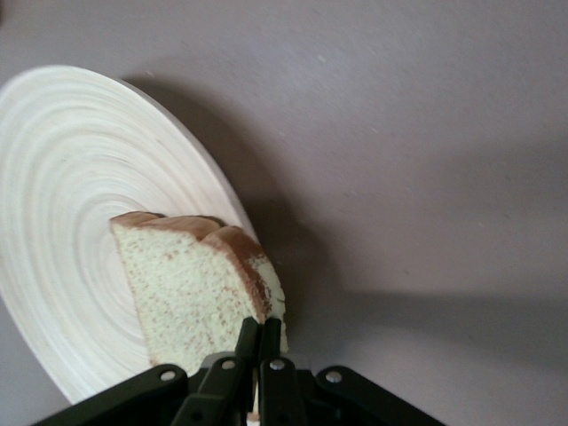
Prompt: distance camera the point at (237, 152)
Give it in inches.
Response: About 8.1 in from the camera.

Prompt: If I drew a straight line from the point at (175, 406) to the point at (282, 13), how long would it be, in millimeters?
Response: ~176 mm

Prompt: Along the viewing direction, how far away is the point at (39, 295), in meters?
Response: Estimated at 0.305 m.

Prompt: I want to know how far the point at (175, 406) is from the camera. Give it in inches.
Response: Close to 4.1 in.

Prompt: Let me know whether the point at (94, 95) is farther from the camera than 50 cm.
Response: nope

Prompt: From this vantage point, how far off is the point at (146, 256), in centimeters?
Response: Its depth is about 20.0 cm.

